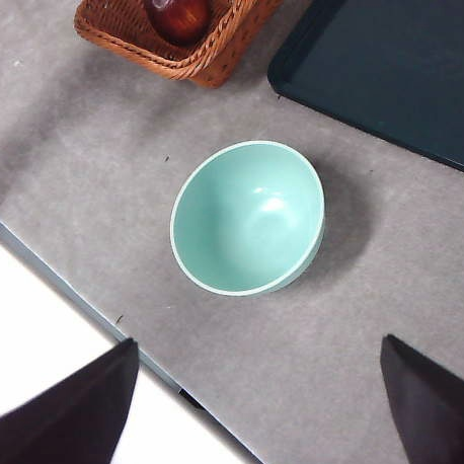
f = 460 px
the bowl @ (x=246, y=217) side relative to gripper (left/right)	left
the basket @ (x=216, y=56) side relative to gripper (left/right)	left
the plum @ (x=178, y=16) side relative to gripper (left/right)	left
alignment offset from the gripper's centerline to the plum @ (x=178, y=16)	7.8cm to the left, then 11.5cm up
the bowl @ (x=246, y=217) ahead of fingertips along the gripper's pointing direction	26.1cm
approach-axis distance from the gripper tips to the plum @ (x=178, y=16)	38.8cm
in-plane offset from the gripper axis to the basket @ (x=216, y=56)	3.7cm to the left, then 7.9cm up
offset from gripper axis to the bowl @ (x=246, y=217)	1.1cm to the left, then 4.7cm down
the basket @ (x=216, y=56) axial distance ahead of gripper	32.2cm
